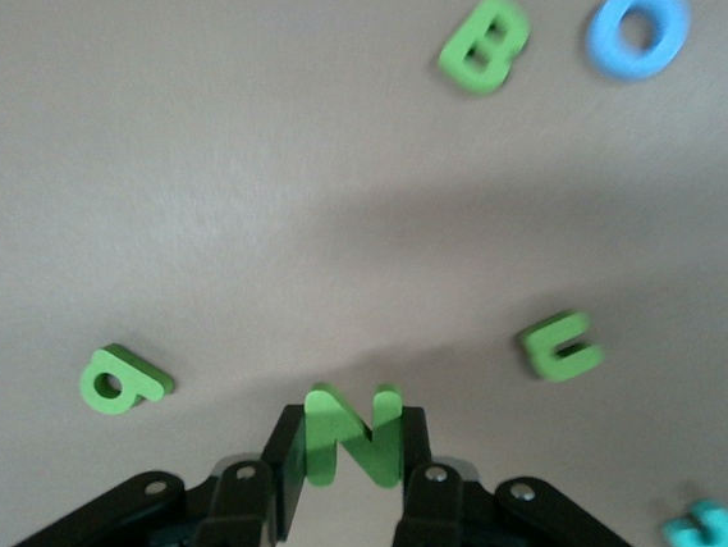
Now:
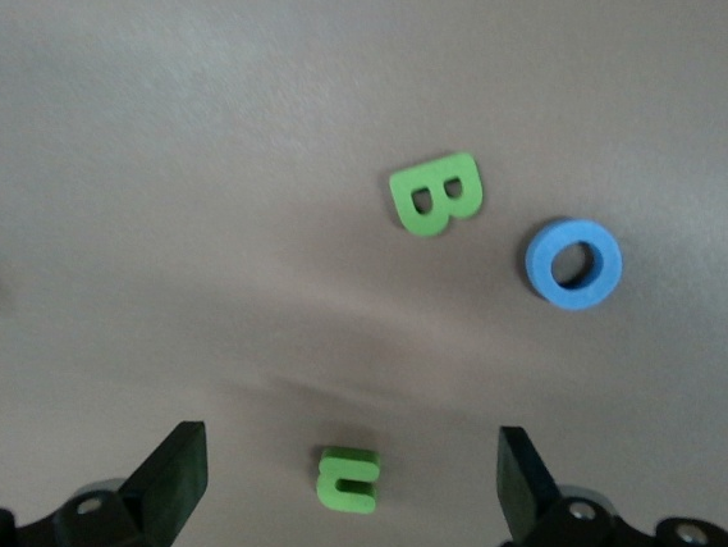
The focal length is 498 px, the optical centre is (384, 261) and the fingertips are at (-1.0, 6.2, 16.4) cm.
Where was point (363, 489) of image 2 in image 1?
[580, 345]
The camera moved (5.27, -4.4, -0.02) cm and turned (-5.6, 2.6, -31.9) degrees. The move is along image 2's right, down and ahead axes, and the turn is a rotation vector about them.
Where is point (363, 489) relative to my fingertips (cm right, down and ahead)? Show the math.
Same point in image 1: (580, 345)
Lens distortion: small
Corrected for the turn = (580, 345) rotated by (5.6, -2.6, 31.9) degrees = (494, 379)
Parallax in x = 494 - 363 = 131 px
Pixels from centre = 494 - 384 = 110 px
Depth = (focal length * move right - pixels from centre * move ahead) / parallax = (498 * 5.27 - 110 * (-0.02)) / 131 = (2624.46 - (-2.2)) / 131 = 2626.66 / 131 = 20.1 cm
Right of the camera = (x - centre x) * depth / focal length = (363 - 384) * 20.1 / 498 = -0.8 cm
Down from the camera = (y - centre y) * depth / focal length = (489 - 261) * 20.1 / 498 = 9.2 cm
Offset = (right, down, depth) - fingertips = (-0.8, 9.2, 20.1) - (-1.0, 6.2, 16.4) = (0.2, 3.0, 3.7) cm
Between the fingers? no
